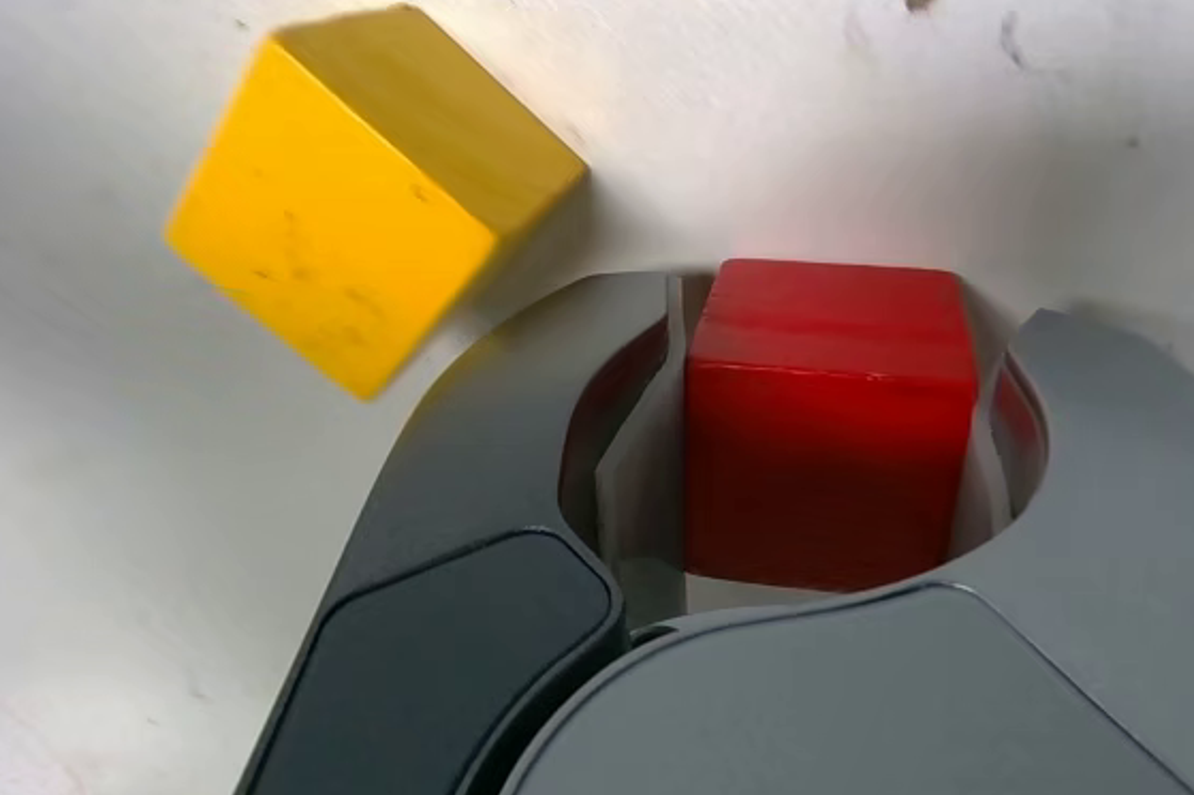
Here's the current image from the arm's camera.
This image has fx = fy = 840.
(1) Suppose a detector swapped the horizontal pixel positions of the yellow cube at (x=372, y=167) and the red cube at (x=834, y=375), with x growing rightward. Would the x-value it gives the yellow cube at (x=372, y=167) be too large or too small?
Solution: too large
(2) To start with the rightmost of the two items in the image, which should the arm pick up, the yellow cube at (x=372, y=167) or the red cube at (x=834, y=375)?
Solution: the red cube
